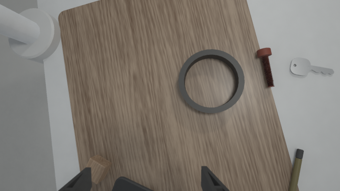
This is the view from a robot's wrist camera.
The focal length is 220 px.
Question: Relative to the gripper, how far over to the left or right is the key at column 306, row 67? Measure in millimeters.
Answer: Roughly 220 mm right.

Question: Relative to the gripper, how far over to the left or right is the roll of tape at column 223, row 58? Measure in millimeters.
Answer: Roughly 104 mm right.

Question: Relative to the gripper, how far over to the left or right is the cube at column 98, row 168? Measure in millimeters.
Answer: Roughly 79 mm left.

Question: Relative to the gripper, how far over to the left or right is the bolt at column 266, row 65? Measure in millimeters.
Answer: Roughly 163 mm right.

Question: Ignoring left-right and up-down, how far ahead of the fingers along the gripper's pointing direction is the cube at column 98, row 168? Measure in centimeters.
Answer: Looks like 14.7 cm.

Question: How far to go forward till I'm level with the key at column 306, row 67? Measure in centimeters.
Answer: 15.1 cm more.

